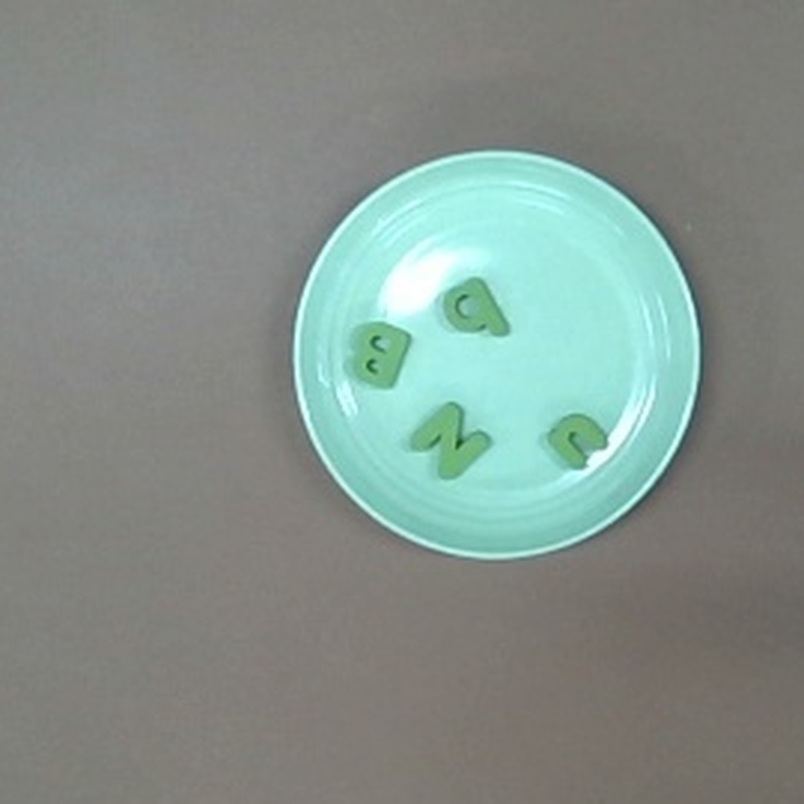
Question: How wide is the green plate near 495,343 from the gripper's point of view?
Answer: approx. 19.8 centimeters

